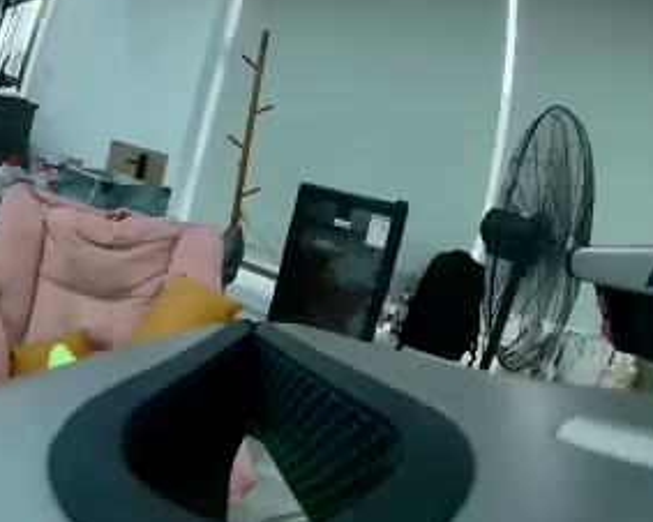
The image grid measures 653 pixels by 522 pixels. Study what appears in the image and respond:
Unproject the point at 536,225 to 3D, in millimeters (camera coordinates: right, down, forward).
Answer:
(650, -81, 1048)

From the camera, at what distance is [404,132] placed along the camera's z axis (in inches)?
71.40

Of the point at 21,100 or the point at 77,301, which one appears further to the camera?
the point at 21,100

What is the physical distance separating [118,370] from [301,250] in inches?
47.22

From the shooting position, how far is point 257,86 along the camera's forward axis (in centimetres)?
142.3

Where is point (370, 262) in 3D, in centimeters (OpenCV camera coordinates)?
(14.8, 0.5, 122.0)

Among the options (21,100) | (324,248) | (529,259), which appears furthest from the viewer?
(21,100)

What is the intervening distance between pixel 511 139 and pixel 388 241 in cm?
105.6

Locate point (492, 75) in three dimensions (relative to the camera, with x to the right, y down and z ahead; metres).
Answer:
(0.931, -0.922, 1.651)

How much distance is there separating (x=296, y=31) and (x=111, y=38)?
158.0cm

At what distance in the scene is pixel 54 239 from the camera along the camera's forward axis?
2.491 ft

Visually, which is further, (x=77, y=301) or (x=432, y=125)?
(x=432, y=125)

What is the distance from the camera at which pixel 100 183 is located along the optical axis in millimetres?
1534

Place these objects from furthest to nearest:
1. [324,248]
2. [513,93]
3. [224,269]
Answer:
[513,93] > [224,269] > [324,248]

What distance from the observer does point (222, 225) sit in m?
2.17

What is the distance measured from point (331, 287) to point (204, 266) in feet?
1.59

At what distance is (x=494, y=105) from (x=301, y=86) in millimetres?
1102

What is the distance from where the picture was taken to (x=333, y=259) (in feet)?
4.10

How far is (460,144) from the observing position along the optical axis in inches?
69.38

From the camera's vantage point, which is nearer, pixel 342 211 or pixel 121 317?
pixel 121 317

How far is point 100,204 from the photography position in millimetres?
1540

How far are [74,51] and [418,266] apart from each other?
3230mm

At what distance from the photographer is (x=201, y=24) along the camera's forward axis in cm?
181.0
